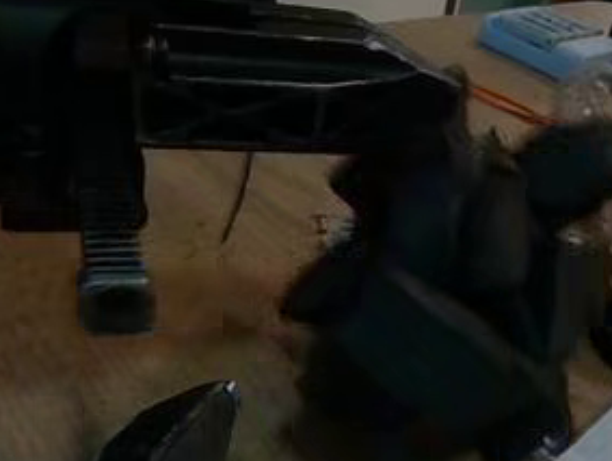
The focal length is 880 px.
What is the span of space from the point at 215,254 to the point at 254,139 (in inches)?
5.11

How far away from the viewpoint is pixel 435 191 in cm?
20.6

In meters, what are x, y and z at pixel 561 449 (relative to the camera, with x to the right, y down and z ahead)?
(0.070, 0.061, 0.236)

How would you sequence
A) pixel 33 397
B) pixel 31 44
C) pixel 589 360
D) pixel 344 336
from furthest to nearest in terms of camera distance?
pixel 589 360 → pixel 33 397 → pixel 344 336 → pixel 31 44

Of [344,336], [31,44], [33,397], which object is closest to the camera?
[31,44]

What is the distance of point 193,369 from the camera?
0.265 m

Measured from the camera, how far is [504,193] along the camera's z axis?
21.1 cm

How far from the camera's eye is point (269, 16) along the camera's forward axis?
195mm

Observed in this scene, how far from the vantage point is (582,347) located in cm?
29.3

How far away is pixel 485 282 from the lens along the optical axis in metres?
0.205

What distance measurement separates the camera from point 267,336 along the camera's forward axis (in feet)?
0.923

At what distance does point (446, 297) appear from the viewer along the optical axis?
20.7 cm

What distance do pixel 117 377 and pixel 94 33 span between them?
0.121 m

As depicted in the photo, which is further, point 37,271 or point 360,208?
point 37,271

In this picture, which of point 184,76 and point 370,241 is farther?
point 370,241

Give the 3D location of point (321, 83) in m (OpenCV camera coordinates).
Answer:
(0.003, -0.031, 0.190)

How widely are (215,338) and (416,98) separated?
113mm

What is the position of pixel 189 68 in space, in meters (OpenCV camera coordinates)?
(-0.022, -0.031, 0.176)

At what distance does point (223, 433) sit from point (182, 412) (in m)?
0.011

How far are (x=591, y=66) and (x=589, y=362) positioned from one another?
0.932ft

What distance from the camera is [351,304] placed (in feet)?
0.685

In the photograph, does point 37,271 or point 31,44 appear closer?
point 31,44

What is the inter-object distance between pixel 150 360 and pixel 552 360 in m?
0.118
